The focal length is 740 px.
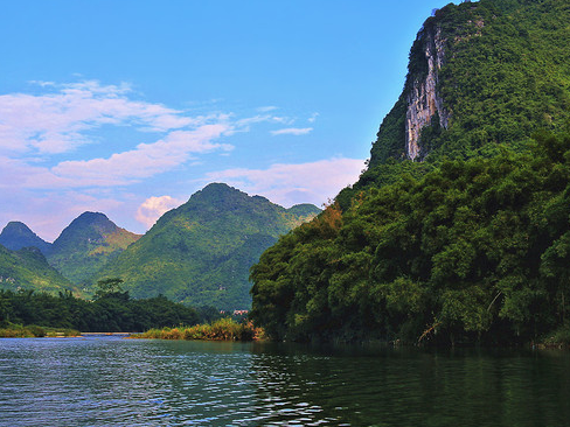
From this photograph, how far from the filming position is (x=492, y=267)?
169ft

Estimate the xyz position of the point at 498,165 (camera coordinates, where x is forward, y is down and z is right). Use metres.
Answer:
(53.52, -3.53, 15.47)

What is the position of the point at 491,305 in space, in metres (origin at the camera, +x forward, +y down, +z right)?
(47.94, 5.89, 13.29)

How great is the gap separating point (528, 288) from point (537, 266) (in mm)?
2894

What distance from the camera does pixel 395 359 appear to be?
39.8 metres

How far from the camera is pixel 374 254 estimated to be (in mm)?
61073

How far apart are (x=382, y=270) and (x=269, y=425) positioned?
42079 mm

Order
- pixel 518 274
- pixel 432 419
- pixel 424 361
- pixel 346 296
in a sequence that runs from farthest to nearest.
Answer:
pixel 346 296 → pixel 518 274 → pixel 424 361 → pixel 432 419

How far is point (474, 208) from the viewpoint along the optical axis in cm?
5136

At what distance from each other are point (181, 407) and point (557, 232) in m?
31.8

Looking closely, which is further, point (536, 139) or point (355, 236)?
point (355, 236)

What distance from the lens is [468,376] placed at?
1096 inches

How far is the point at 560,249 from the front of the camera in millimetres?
41924

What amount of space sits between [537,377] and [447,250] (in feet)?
75.7

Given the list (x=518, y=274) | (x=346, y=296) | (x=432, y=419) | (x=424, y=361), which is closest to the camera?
(x=432, y=419)

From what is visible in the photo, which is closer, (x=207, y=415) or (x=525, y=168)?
(x=207, y=415)

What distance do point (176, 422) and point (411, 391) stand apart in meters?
8.31

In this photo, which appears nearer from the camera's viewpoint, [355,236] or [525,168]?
[525,168]

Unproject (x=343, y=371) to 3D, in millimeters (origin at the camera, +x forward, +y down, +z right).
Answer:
(32670, 6914, 2583)

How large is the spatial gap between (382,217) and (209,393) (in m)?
42.7

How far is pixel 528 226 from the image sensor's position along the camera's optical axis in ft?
156

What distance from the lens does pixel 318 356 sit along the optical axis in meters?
46.4

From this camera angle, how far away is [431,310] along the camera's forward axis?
178 ft
